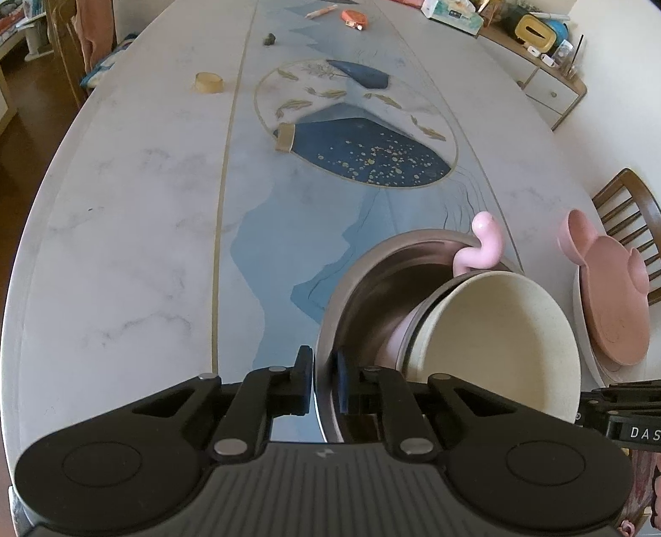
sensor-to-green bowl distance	No green bowl visible.
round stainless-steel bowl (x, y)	x=362, y=292
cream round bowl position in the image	x=497, y=334
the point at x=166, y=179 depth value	23cm.
